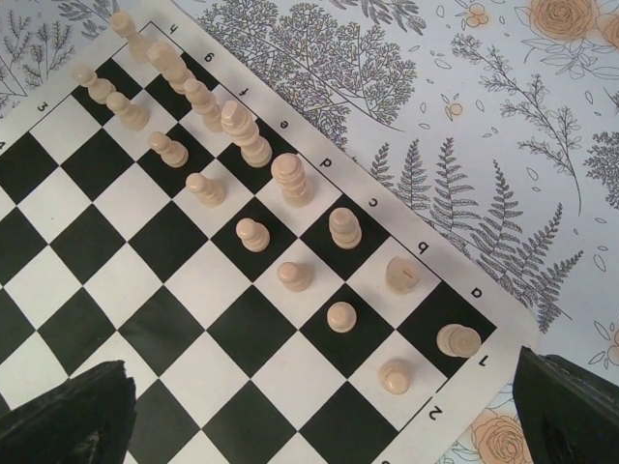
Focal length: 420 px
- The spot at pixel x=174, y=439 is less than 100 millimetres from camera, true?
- no
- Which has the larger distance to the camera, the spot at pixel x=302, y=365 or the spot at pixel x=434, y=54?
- the spot at pixel x=434, y=54
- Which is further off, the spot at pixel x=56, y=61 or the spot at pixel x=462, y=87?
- the spot at pixel x=56, y=61
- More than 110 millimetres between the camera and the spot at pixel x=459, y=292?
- yes
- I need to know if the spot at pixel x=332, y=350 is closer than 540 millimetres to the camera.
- yes
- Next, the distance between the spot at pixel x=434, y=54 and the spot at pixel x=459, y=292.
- 149 millimetres
